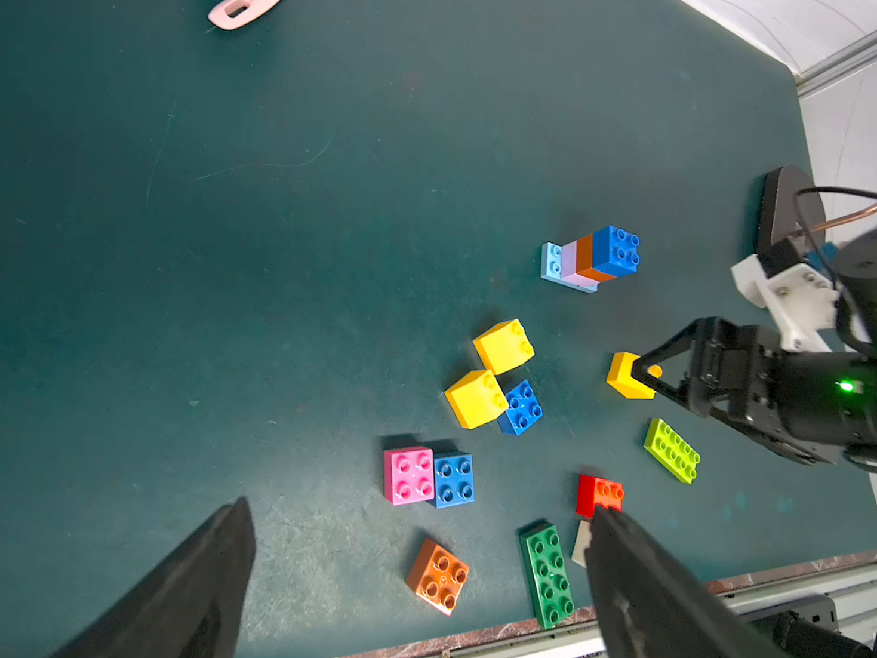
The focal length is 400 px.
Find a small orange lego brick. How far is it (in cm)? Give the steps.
Position in the image: (437, 575)
Endpoints: (415, 561), (460, 591)
Size in pixels = √((460 − 415)² + (591 − 561)²) = 54 px
Physical size ≈ 3.8 cm
Distance = focal length × physical size / size in pixels = 400 × 3.8 / 54 = 28.1 cm
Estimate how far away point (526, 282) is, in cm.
36.4
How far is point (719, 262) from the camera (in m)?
0.490
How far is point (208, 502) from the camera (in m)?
0.241
